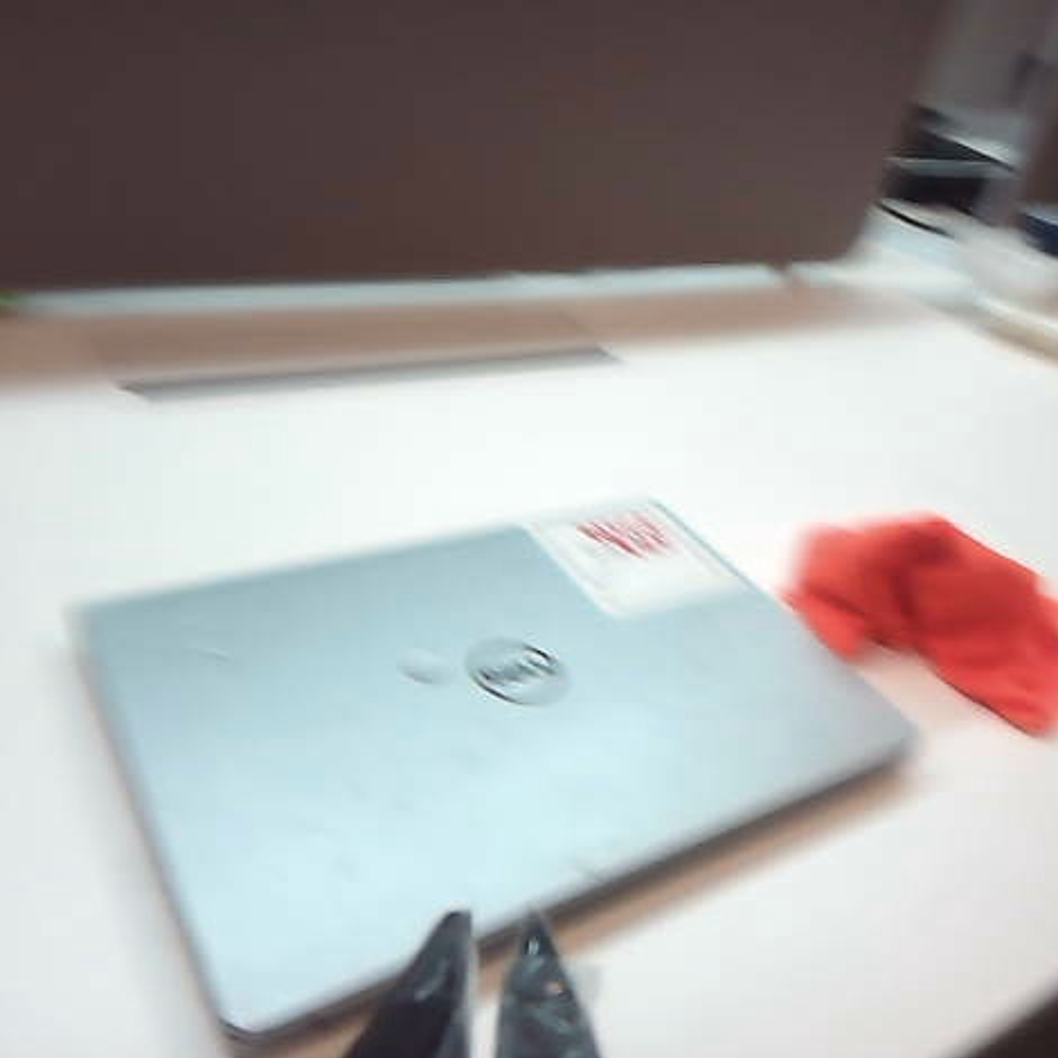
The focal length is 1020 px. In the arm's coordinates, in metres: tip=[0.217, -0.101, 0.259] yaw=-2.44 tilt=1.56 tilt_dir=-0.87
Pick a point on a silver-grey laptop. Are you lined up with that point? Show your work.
Silver-grey laptop: pixel (494, 721)
Where the gripper would land if lowered straight down: below the picture
Error right in the picture ≈ -0.007 m
Error up in the picture ≈ 0.280 m
Picture right, in the arm's axes = (cos(yaw), sin(yaw)) = (cos(-2.44), sin(-2.44)) = (-0.764, -0.645)
Picture up, in the arm's axes = (-sin(yaw), cos(yaw)) = (0.645, -0.764)
Move = error right · picture right + error up · picture up = -0.007 · (-0.764, -0.645) + 0.280 · (0.645, -0.764) = (0.186, -0.209) m
New position = tip + move = (0.217, -0.101) + (0.186, -0.209) = (0.403, -0.310) m
Distance to move = √(0.186² + (-0.209)²) = 0.280 m
Lined up (within 0.02 m)? 0.280 ≥ 0.02, so no
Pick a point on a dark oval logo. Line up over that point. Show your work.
Dark oval logo: pixel (518, 674)
Where the gripper would land if lowered straight down: below the picture
Error right in the picture ≈ 0.001 m
Error up in the picture ≈ 0.313 m
Picture right, in the arm's axes = (cos(yaw), sin(yaw)) = (cos(-2.44), sin(-2.44)) = (-0.764, -0.645)
Picture up, in the arm's axes = (-sin(yaw), cos(yaw)) = (0.645, -0.764)
Move = error right · picture right + error up · picture up = 0.001 · (-0.764, -0.645) + 0.313 · (0.645, -0.764) = (0.201, -0.240) m
New position = tip + move = (0.217, -0.101) + (0.201, -0.240) = (0.418, -0.341) m
Distance to move = √(0.201² + (-0.240)²) = 0.313 m
Lined up already (within 0.02 m)? 0.313 ≥ 0.02, so no
